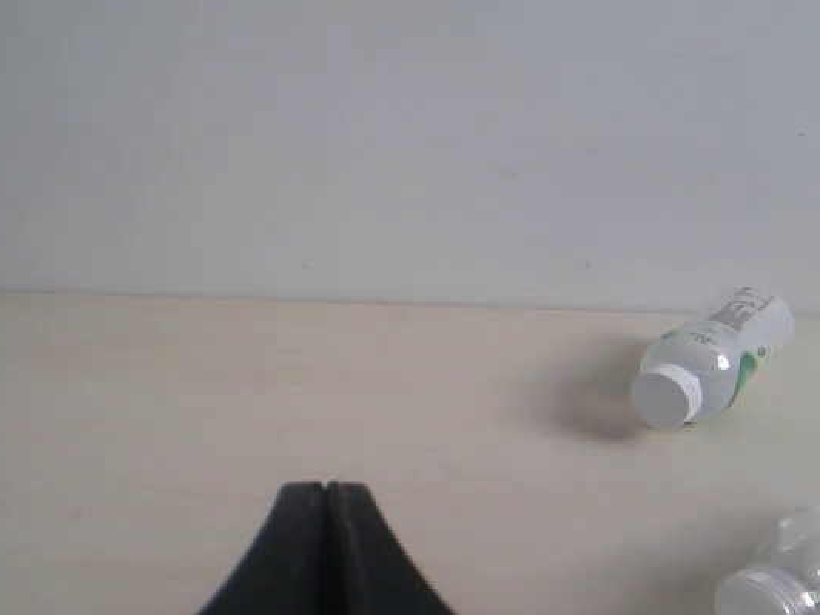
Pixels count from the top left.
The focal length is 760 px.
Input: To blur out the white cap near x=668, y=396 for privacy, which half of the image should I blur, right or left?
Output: Right.
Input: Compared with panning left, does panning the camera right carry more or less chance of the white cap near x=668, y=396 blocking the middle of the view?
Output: More.
